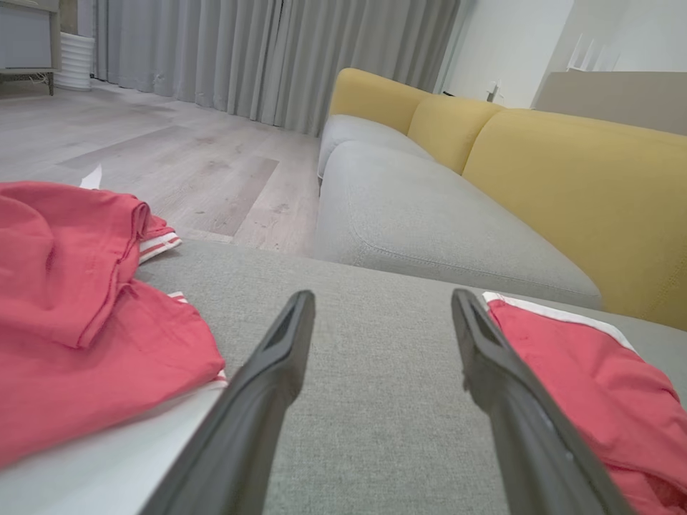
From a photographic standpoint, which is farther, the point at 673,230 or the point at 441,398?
the point at 673,230

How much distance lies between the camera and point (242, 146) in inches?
92.92

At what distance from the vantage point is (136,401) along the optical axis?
160 millimetres

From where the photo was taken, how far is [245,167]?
1.965 meters

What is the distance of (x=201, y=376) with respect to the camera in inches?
7.17

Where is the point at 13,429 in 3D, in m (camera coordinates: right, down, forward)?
(-0.124, 0.065, 0.135)

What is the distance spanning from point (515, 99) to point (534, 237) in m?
1.384

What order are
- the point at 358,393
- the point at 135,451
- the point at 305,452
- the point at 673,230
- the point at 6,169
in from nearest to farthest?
the point at 135,451, the point at 305,452, the point at 358,393, the point at 673,230, the point at 6,169

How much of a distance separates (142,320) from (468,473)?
0.687ft

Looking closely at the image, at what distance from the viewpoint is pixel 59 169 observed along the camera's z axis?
1356mm

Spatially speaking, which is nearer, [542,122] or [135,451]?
[135,451]

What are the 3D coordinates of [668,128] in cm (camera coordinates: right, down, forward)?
(97.2, -39.3, 93.9)

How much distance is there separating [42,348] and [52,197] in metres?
0.126

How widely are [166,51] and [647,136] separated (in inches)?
142.24

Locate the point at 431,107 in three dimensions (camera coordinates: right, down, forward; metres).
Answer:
(0.560, -0.948, 2.199)

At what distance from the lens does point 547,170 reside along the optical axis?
0.989 meters

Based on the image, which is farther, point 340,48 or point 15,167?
point 340,48

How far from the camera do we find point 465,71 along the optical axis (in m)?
2.611

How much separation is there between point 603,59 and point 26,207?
6.870 ft

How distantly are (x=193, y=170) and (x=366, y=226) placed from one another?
1.344 metres

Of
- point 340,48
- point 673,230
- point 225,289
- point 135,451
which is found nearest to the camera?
point 135,451

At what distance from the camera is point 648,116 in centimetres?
101.2

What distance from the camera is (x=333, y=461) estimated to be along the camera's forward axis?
0.570 feet
